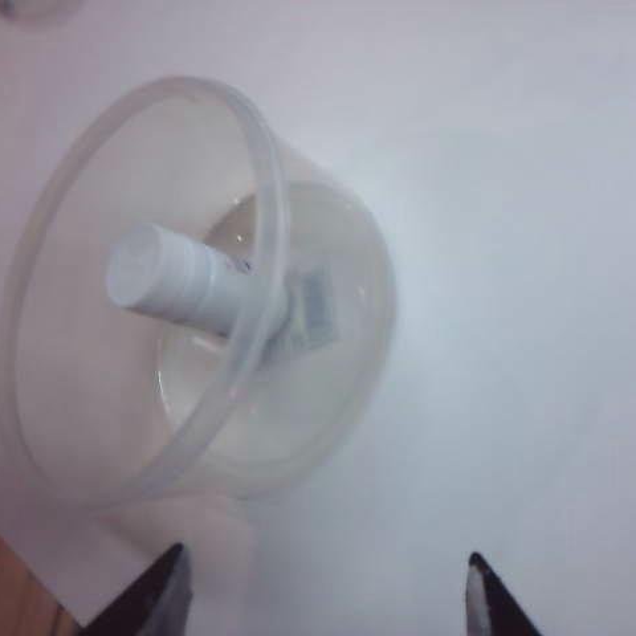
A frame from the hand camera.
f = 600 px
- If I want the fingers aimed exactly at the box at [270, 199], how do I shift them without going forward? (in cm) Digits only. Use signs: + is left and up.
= 2.5, 2.0
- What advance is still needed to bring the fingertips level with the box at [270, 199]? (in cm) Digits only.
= 10.2
